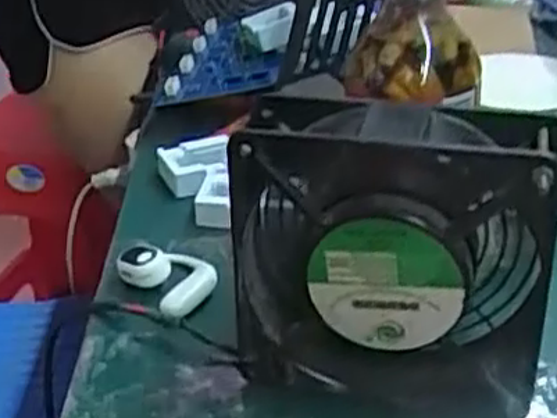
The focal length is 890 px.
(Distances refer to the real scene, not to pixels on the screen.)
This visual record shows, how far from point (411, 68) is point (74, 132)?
32.30 inches

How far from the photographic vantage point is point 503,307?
14.85 inches

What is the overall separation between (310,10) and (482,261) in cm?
23.0

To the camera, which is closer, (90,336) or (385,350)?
(385,350)

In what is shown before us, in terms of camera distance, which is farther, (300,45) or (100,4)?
(100,4)

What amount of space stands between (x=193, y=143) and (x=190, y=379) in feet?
0.644

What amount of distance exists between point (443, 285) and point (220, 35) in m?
0.364

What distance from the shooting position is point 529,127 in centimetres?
33.2

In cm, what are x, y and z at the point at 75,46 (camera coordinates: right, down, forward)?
(-23.2, -18.6, 101.1)

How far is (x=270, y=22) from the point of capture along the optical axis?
0.606 m

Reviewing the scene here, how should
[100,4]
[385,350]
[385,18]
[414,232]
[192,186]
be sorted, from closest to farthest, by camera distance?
[414,232]
[385,350]
[385,18]
[192,186]
[100,4]

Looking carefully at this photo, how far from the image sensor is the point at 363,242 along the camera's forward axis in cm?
33.5

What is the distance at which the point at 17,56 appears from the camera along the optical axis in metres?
1.144

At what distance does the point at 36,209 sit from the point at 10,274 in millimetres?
211

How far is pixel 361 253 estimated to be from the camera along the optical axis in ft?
1.108

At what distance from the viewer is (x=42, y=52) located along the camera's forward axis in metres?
1.099

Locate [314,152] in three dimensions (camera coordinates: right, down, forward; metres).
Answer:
(0.014, -0.022, 0.339)

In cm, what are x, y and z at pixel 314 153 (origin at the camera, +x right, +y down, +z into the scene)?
(1.4, -2.1, 33.9)

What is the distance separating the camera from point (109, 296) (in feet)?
1.419

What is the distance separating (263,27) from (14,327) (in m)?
0.483

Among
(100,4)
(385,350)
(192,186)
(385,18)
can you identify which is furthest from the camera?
(100,4)

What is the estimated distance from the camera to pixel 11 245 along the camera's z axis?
1338 millimetres

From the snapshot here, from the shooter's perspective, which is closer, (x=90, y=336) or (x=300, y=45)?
(x=90, y=336)
